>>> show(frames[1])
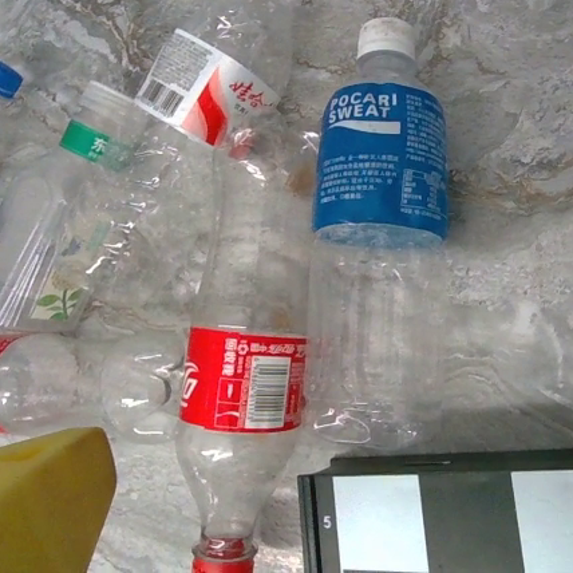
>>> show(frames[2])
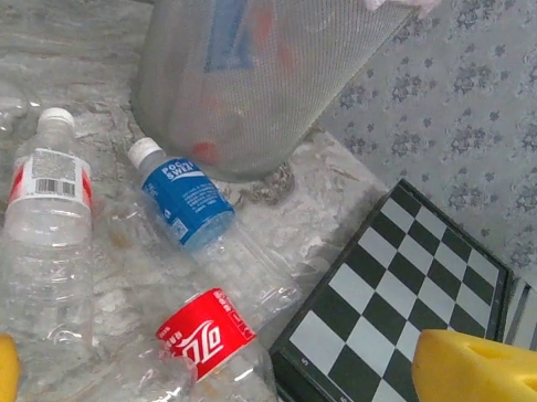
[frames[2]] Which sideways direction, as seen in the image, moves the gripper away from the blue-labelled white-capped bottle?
Right
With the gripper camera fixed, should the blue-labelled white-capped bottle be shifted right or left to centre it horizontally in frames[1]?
Left
